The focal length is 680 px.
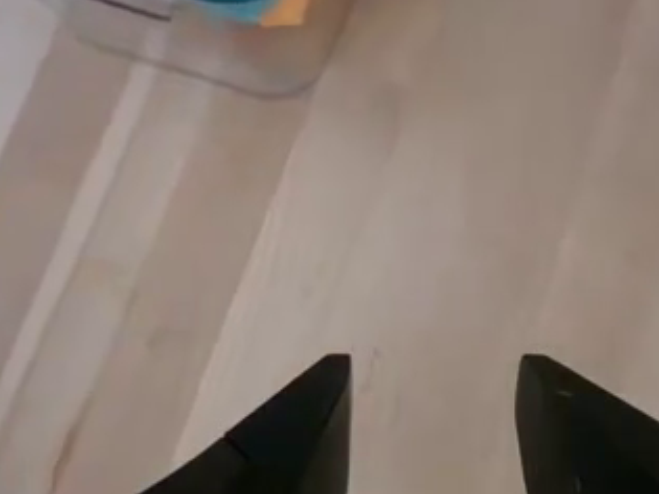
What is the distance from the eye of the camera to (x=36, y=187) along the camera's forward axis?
0.356m

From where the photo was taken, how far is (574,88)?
0.336 meters

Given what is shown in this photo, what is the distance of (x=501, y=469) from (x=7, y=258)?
0.863ft

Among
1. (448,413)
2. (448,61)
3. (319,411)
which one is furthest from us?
(448,61)

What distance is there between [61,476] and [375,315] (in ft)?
0.550

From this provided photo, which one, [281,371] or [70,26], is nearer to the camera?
[281,371]

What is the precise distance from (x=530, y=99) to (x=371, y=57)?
8.4 cm

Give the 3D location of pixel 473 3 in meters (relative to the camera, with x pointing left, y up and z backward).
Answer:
(-0.075, 0.126, -0.352)

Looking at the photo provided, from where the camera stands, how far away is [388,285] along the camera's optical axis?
326 millimetres

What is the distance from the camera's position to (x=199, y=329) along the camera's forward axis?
33.2cm

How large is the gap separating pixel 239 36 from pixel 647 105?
211mm

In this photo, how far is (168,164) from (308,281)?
9.4 cm

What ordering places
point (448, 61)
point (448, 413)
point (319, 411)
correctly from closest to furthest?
point (319, 411), point (448, 413), point (448, 61)

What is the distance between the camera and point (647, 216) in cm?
32.0

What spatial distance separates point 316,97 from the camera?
1.148 ft

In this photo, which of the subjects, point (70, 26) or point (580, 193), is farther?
point (70, 26)

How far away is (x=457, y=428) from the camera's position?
30.9 centimetres

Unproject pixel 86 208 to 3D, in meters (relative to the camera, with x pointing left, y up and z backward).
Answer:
(0.122, 0.019, -0.351)

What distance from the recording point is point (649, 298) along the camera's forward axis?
0.312 metres

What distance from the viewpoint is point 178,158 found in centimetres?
35.1

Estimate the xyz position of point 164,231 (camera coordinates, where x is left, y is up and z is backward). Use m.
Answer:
(0.082, 0.007, -0.344)

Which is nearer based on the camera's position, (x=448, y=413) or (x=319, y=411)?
(x=319, y=411)

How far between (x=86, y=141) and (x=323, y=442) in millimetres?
317
